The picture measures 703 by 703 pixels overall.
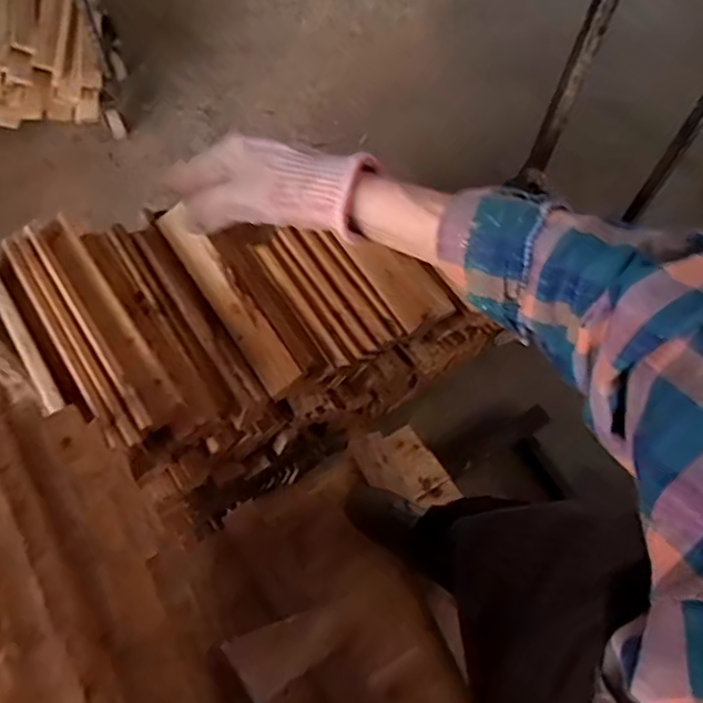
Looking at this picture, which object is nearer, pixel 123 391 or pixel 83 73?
pixel 123 391

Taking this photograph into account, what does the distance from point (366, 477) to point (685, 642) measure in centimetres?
110.6

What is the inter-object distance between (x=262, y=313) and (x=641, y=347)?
0.997m

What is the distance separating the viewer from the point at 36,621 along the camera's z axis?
31.8cm

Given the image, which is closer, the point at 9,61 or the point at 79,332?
the point at 79,332

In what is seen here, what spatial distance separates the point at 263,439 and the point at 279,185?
991 mm

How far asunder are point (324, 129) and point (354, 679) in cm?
200.7

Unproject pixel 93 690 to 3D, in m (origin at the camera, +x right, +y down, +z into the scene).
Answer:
(-0.136, 0.178, 0.330)

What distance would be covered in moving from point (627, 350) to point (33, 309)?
107.8 cm

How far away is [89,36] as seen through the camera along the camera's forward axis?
2142 mm

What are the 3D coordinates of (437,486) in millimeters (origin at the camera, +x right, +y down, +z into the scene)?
(177, 278, 1293)

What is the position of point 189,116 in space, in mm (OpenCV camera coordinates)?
(-619, -894, 2389)

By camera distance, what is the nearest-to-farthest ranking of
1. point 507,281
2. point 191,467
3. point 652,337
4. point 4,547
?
point 652,337
point 4,547
point 507,281
point 191,467

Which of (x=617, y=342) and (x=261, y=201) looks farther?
(x=261, y=201)

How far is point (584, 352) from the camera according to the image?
14.44 inches

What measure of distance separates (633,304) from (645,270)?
22mm

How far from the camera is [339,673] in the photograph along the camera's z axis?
1.081 m

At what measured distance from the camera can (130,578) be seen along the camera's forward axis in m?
0.493

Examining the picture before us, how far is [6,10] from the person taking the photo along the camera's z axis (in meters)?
2.212

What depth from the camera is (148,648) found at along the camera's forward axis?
456mm

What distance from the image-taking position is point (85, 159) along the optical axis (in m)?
2.340

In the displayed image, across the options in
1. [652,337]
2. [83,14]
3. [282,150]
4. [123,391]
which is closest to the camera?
[652,337]

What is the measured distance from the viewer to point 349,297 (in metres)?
1.302
